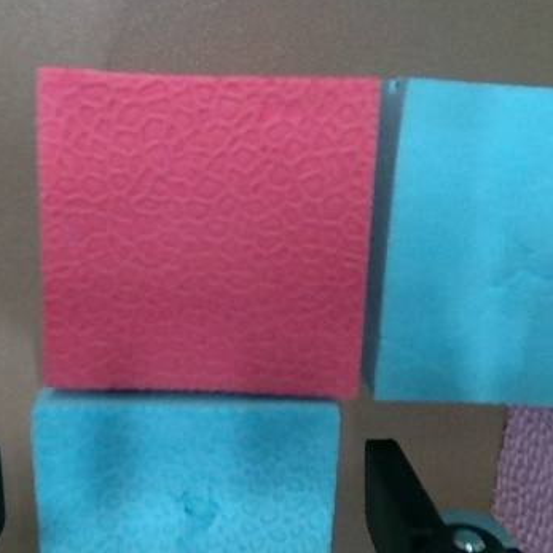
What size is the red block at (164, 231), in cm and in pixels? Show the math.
Actual span ~ 5.8 cm
Edge pixels: (42, 227), (369, 239)
Span in pixels = sqrt((369 - 42)**2 + (239 - 227)**2) = 327 px
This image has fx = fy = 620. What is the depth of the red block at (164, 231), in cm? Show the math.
Distance = focal length * actual span / span in pixels = 620 * 5.8 / 327 = 11.0 cm
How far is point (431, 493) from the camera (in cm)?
18.9
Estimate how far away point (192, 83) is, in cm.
10.5
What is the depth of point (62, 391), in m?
0.118
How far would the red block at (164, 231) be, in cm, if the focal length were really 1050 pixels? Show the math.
Distance = focal length * actual span / span in pixels = 1050 * 5.8 / 327 = 18.6 cm
